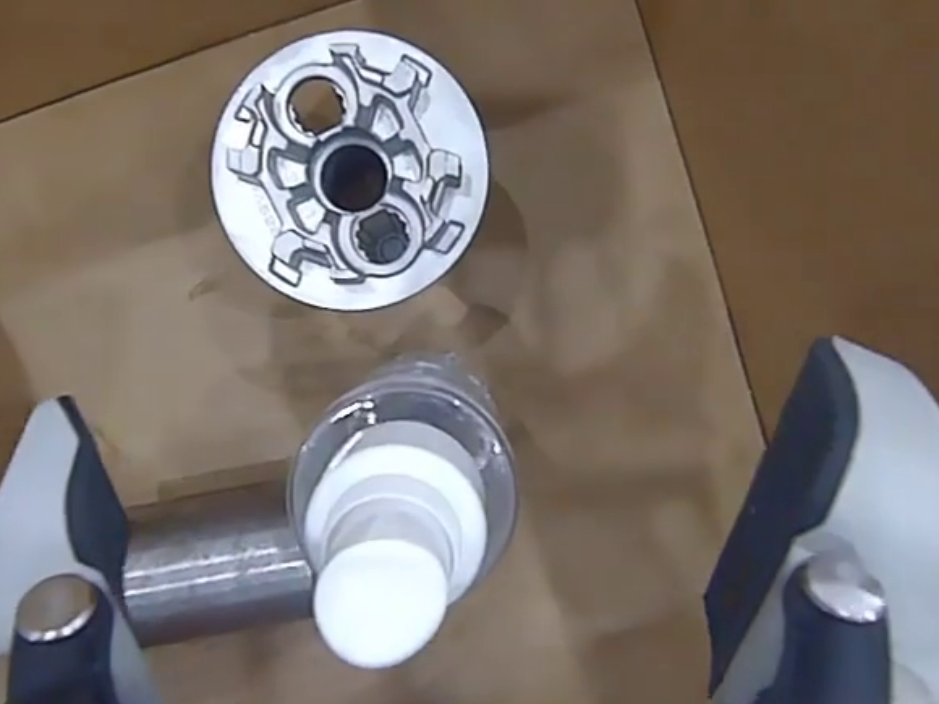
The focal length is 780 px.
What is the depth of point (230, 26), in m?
0.205
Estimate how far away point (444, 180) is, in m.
0.162
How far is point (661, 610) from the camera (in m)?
0.223
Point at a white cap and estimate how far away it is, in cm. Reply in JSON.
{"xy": [394, 520], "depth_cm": 9.3}
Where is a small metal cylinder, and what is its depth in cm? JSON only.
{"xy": [220, 562], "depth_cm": 18.7}
